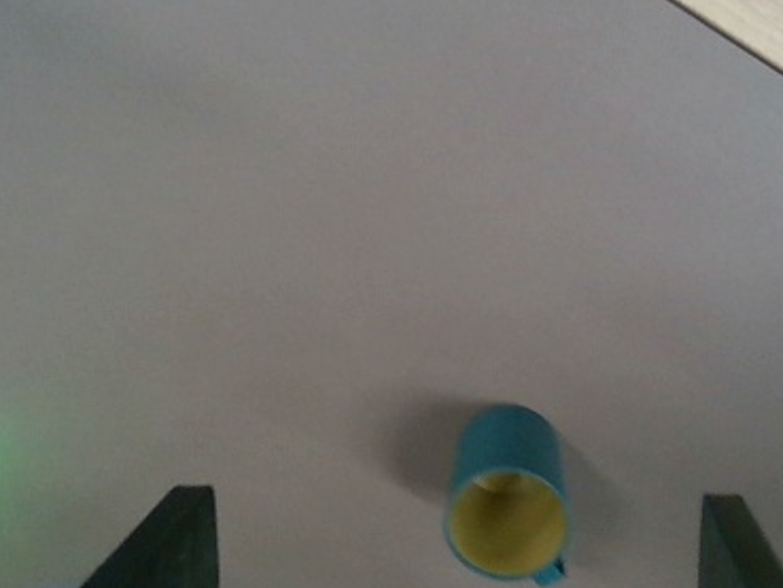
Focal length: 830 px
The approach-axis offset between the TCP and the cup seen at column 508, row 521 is 40cm.
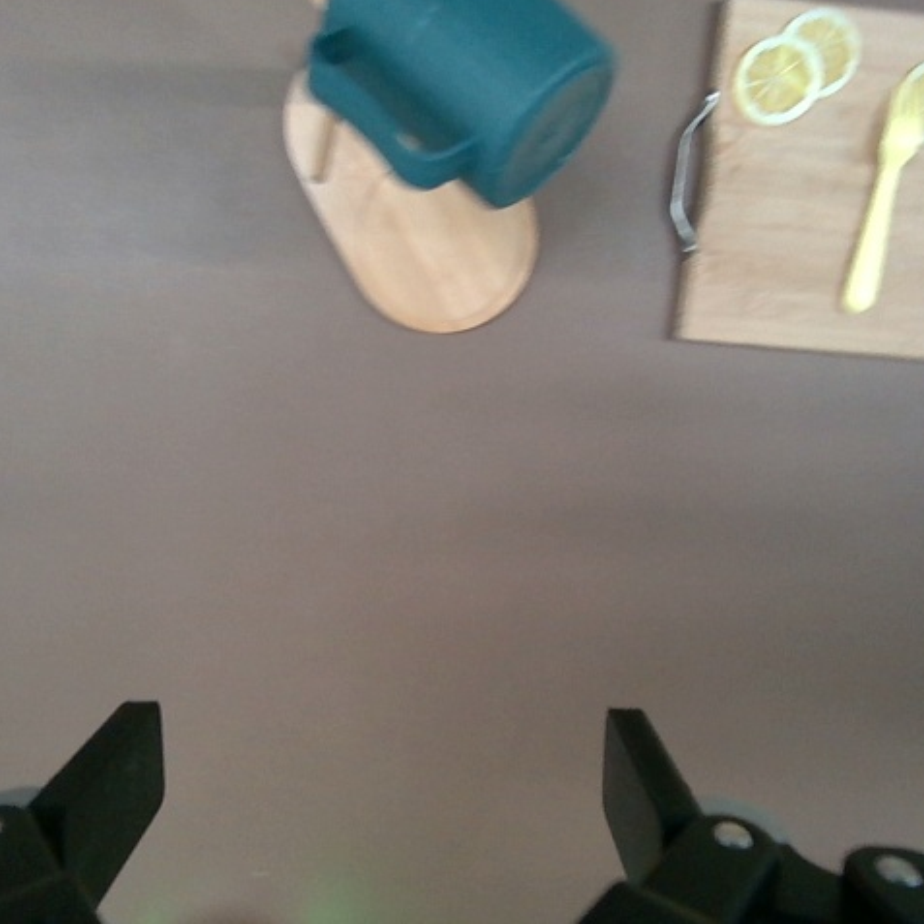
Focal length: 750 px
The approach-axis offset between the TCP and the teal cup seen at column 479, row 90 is 13cm.
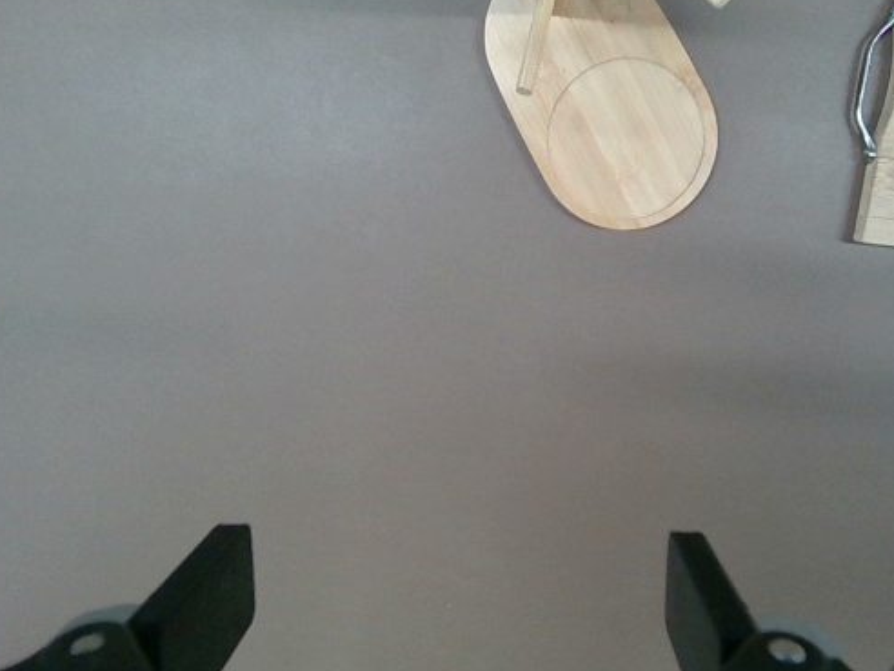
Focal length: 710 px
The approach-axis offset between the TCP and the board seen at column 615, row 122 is 38cm.
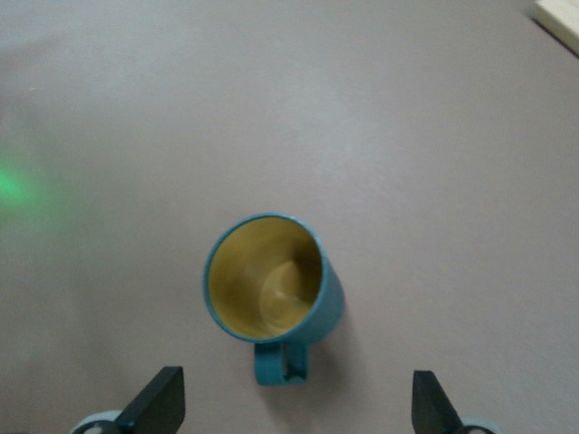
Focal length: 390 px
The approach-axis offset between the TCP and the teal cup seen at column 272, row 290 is 17cm.
